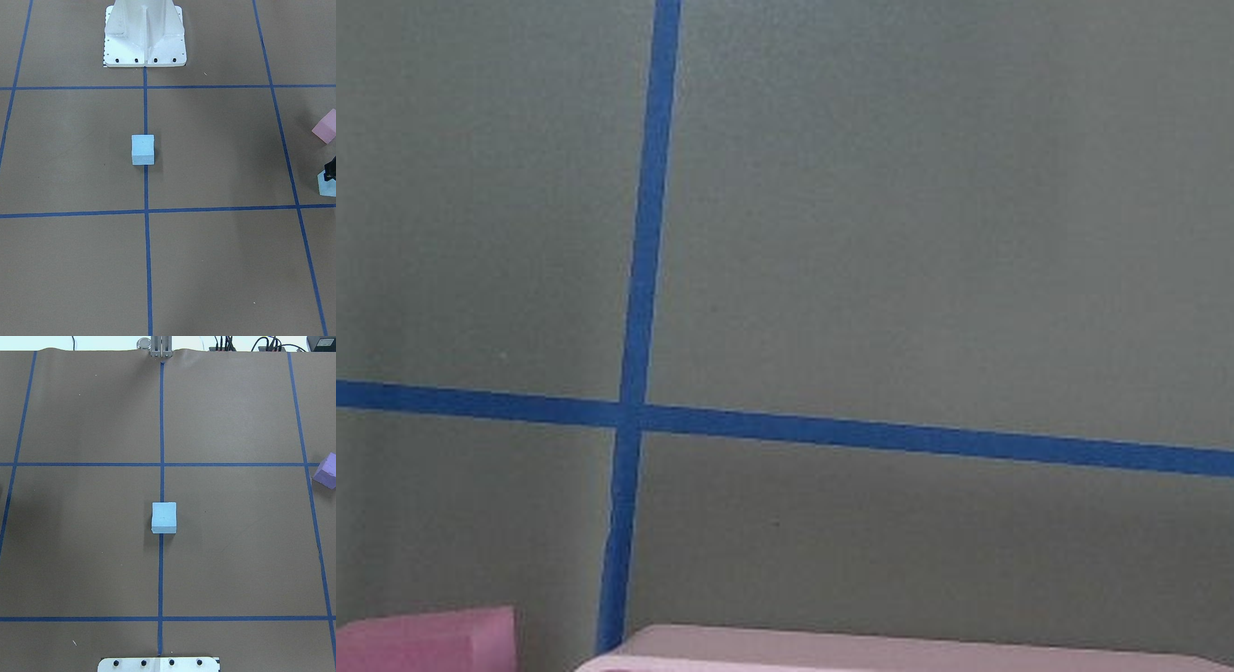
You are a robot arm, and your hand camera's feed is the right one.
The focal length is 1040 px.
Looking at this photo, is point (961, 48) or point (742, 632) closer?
point (742, 632)

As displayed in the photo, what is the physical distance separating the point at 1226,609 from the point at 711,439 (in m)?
0.21

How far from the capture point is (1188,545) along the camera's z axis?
0.41 meters

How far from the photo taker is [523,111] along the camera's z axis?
0.41m

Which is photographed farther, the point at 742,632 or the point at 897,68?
the point at 897,68

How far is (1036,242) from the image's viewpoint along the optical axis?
1.371 ft

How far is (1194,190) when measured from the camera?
0.42 m

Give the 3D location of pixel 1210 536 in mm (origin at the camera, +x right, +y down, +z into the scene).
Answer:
(169, 80, 413)

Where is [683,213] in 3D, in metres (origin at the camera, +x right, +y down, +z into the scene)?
(-0.040, -0.048, 0.410)

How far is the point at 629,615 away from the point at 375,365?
13.8 cm

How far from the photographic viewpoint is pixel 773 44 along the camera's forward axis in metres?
0.42

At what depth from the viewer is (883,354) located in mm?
411

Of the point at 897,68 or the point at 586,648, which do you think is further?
the point at 897,68

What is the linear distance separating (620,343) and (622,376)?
1.3 centimetres

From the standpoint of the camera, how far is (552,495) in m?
0.40

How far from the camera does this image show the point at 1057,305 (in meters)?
0.42

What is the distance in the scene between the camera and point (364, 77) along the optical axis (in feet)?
1.34

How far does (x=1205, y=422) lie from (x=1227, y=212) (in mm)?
86

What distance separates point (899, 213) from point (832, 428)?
3.50 inches

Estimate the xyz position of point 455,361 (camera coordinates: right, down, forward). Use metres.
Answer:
(-0.128, 0.010, 0.401)

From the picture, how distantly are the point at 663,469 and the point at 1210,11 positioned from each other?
0.942 ft
